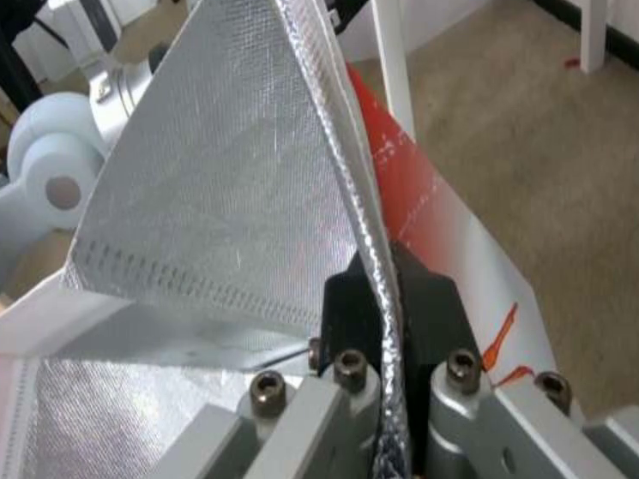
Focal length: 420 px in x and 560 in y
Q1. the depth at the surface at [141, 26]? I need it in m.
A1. 2.701m

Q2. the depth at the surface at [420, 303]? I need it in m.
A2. 0.109m

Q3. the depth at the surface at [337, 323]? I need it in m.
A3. 0.107m

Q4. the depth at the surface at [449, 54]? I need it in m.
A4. 1.291m

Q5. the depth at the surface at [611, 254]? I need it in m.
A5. 0.758m

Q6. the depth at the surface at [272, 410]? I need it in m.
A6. 0.088m

